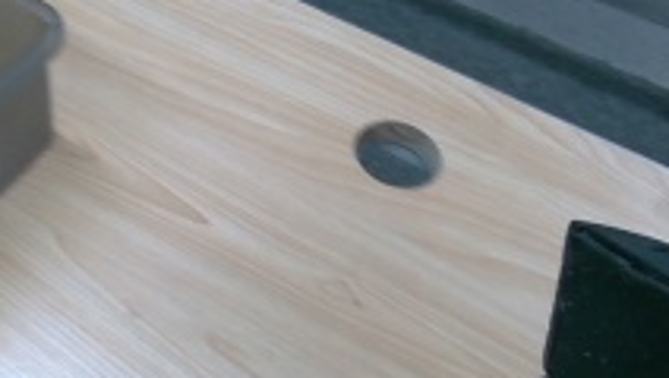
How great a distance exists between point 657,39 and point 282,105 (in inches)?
52.41

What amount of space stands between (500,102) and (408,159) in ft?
0.268

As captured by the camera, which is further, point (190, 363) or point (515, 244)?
point (515, 244)

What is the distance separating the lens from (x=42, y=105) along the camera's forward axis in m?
0.319

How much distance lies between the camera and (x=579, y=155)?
17.00 inches

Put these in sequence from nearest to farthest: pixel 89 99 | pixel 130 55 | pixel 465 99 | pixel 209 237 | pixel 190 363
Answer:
pixel 190 363
pixel 209 237
pixel 89 99
pixel 130 55
pixel 465 99

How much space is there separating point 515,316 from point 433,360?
52 millimetres

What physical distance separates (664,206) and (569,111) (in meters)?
1.015

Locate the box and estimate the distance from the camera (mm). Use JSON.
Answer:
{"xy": [7, 99], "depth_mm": 272}

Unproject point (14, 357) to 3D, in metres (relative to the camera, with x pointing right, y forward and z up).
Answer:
(-0.139, 0.276, -0.074)

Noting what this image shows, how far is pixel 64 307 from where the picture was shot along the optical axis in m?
0.296

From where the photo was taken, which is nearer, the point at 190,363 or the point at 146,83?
the point at 190,363

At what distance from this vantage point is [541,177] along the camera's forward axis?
1.359 ft

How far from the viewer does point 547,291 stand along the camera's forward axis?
1.200ft

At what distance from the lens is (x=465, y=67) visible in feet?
4.639

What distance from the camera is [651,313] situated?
83 millimetres

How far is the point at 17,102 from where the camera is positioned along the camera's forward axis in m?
0.293

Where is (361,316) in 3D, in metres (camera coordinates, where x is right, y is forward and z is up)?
(0.012, 0.331, -0.061)
